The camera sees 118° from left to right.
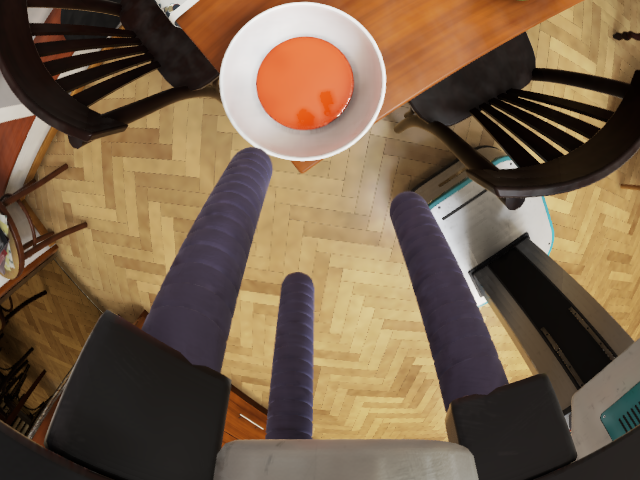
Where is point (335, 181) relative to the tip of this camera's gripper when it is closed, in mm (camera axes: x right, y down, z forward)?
(58, -207, 997)

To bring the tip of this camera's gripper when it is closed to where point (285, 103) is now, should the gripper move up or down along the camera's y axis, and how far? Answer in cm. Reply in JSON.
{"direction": "up", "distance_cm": 12.9}

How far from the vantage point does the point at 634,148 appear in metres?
0.267

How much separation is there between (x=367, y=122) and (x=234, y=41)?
14.3 centimetres

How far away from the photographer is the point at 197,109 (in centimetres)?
102.1

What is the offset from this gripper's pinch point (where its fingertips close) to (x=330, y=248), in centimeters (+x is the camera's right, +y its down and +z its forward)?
(4.3, 4.5, 111.8)

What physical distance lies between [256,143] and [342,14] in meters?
0.143

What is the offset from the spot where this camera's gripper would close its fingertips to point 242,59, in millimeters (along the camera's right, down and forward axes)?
(-75, -165, 119)

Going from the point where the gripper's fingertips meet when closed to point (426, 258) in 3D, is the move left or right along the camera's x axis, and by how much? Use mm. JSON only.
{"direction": "right", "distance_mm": 33}

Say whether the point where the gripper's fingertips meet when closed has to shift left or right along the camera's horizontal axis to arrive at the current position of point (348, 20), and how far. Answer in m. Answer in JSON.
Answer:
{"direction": "right", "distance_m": 0.025}

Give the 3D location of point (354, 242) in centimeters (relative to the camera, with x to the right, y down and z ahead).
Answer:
(13.9, 1.0, 124.5)

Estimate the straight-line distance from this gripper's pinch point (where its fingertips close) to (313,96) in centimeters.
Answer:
20.3

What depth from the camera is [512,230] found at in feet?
3.037

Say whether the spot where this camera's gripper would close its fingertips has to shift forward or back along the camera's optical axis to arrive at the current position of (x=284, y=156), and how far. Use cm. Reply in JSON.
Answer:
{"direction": "forward", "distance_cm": 13.7}

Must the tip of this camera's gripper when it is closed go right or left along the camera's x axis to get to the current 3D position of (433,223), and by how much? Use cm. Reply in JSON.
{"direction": "right", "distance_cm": 4.1}

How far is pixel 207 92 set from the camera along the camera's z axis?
2.239 feet

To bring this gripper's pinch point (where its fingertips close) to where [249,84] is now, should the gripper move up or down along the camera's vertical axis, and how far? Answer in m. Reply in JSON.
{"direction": "up", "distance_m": 0.148}

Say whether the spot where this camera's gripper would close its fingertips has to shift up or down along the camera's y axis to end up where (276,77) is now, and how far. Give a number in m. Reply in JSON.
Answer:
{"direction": "up", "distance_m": 0.154}

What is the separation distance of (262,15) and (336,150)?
144 millimetres

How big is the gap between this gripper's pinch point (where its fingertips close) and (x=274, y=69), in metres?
0.218
